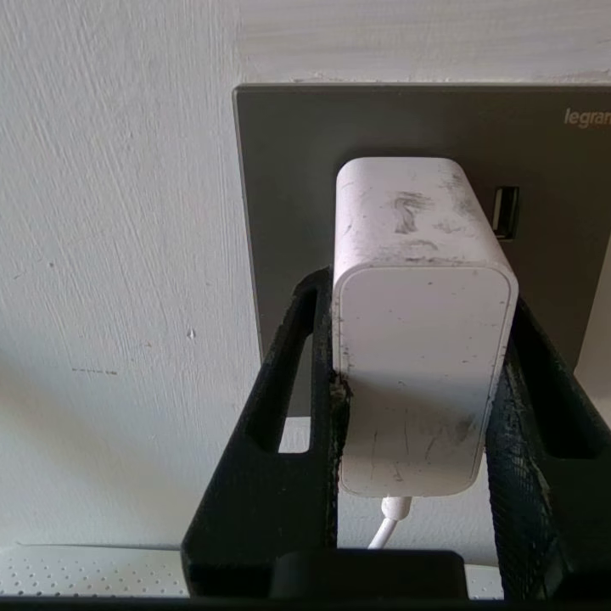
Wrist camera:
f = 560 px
Q1. Counting sideways only, which of the dark grey wall socket or the white adapter sits farther from the right side of the frame?
A1. The white adapter.

Q2. With image x growing to the right, if the target is the dark grey wall socket and the gripper is at the white adapter, is the error (target x minus gripper x) positive or negative?
A2. Positive.

